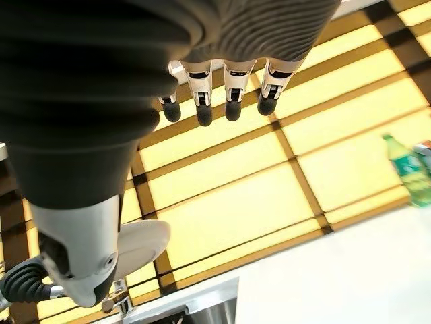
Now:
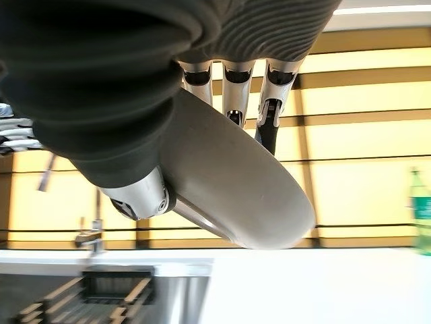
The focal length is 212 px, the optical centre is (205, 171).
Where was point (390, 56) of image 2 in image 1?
[328, 48]
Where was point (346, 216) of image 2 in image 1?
[345, 196]
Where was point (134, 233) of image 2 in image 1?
[156, 281]
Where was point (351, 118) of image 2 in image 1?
[314, 110]
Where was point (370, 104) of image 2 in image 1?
[326, 93]
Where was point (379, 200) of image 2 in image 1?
[368, 172]
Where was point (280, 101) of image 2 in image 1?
moved
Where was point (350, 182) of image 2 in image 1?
[336, 165]
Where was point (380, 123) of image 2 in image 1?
[341, 106]
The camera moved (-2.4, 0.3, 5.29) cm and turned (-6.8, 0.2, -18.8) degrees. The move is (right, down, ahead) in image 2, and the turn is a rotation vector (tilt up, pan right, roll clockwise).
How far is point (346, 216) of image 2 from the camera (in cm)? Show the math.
Same point in image 1: (345, 196)
Lens distortion: small
With the camera's turn undone = (345, 196) rotated by (6.8, -0.2, 18.8) degrees = (330, 214)
Disparity in x = 330 - 346 = -16 px
Pixels from centre = 330 - 205 = 125 px
Depth = (focal length · move right - pixels from centre · move ahead) / disparity = (212 · (-2.4) - 125 · 5.29) / (-16) = (-508.8 - 661.25) / (-16) = -1170.05 / (-16) = 73.1 cm
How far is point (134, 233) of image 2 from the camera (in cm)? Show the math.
Same point in image 1: (156, 281)
Lens distortion: small
With the camera's turn undone = (156, 281) rotated by (6.8, -0.2, 18.8) degrees = (130, 231)
Disparity in x = 130 - 134 = -4 px, too small to triangulate
Depth by eye ≈ 78.8 cm
